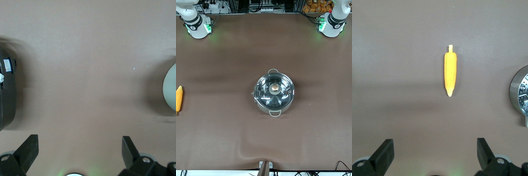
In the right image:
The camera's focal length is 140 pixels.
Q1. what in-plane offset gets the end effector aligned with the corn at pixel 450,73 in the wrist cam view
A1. 36 millimeters to the right / 72 millimeters up

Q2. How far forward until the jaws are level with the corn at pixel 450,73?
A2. About 411 millimeters

